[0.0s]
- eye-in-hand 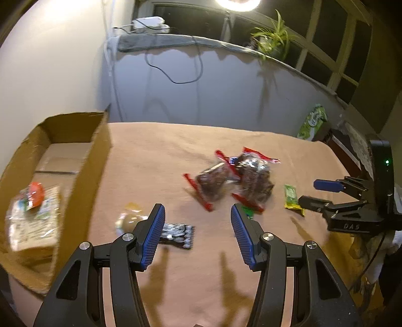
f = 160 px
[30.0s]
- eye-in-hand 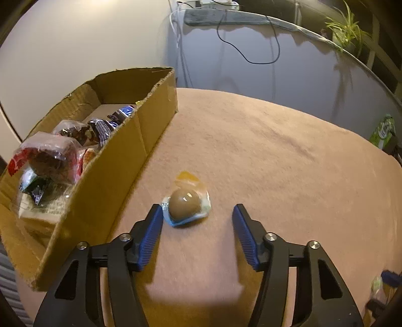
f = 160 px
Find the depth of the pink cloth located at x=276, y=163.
15.0 cm

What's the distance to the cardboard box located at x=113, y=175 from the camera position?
9.8 cm

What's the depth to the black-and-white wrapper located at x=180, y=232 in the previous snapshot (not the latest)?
16.2 cm

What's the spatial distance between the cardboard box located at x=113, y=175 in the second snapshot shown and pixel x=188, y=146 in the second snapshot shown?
8.9 cm

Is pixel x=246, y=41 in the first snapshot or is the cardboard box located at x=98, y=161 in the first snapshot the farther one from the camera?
Pixel x=246, y=41 in the first snapshot

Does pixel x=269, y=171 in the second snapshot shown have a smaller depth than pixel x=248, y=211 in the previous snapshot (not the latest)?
Yes

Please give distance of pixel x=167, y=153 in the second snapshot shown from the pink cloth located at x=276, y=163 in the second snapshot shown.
11.7 cm

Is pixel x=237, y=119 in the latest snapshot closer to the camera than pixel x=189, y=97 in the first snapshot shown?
Yes

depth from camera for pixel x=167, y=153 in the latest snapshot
16.0 cm

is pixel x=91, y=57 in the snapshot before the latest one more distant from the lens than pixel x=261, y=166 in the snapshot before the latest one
Yes

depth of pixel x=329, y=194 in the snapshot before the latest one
25.0 cm

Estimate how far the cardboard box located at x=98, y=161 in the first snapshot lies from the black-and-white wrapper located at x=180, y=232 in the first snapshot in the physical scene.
14.4 cm

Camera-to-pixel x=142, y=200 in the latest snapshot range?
12.7 cm

